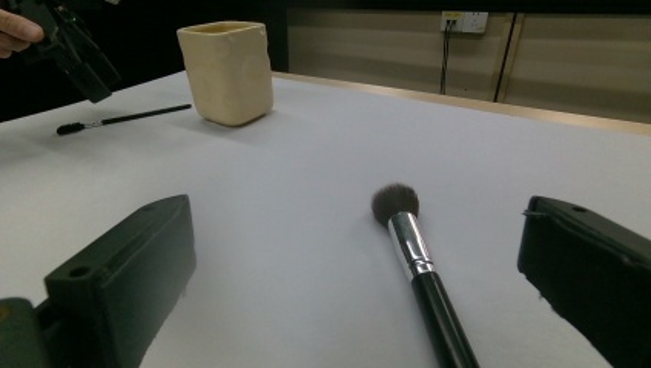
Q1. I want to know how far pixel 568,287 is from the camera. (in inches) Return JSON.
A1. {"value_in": 2.9}

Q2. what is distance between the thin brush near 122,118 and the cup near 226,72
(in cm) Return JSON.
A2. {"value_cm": 19.2}

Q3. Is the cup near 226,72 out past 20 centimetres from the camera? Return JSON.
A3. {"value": true}

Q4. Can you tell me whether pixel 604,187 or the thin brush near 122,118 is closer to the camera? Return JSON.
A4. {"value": "pixel 604,187"}

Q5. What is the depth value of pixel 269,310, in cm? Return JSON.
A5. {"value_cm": 18.8}

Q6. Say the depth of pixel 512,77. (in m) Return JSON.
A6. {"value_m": 1.332}

